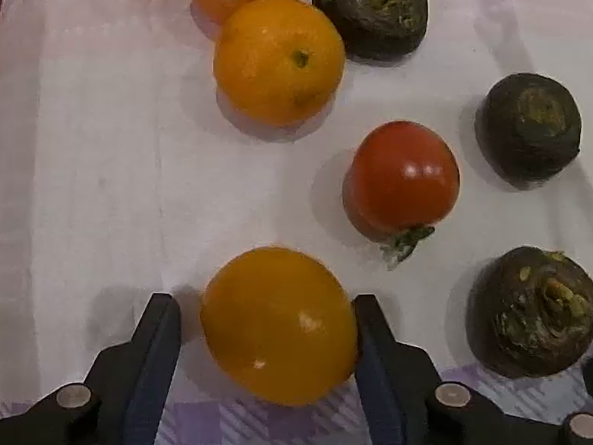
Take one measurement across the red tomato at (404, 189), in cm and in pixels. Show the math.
Physical span ≈ 3.0 cm
Edge pixels: (360, 144), (438, 223)
Apparent span = √((438 − 360)² + (223 − 144)²) = 111 px
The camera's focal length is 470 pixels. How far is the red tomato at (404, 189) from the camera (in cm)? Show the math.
Distance from the camera = focal length × physical span ÷ apparent span = 470 × 3.0 ÷ 111 = 12.7 cm
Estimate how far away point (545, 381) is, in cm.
12.2
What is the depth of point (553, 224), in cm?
14.0
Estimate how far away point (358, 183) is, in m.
0.12
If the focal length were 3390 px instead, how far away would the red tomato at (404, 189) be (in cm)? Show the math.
Distance from the camera = focal length × physical span ÷ apparent span = 3390 × 3.0 ÷ 111 = 91.6 cm
